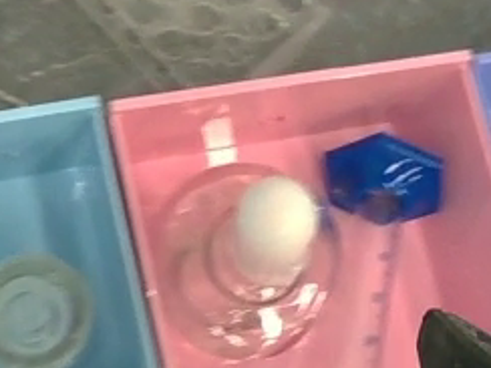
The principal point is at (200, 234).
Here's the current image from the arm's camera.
(1) Give the white stopper's coordinates in the camera frame, in mm, with axes x right, y down, z forward.
Solution: 24, -4, 251
